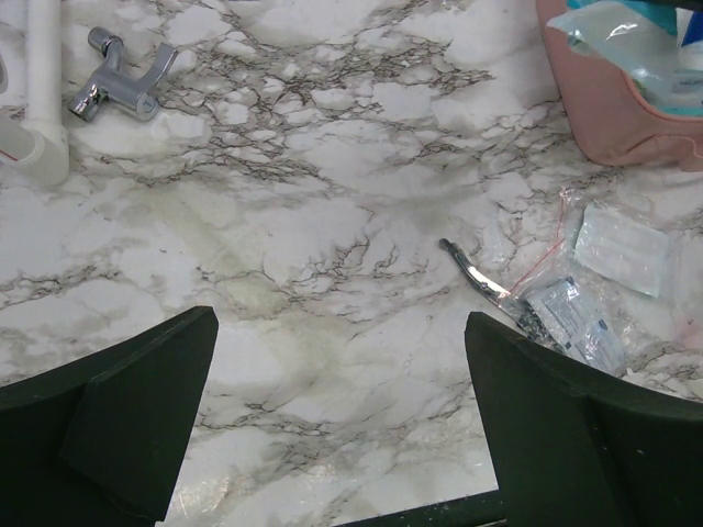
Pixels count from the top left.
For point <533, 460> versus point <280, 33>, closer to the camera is point <533, 460>.
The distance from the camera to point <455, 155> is 41.0 cm.
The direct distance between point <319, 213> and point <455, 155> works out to 14.3 cm.
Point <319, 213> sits 38.3 cm from the camera.
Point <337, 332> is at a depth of 36.5 cm.
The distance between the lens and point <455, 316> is 38.0 cm.
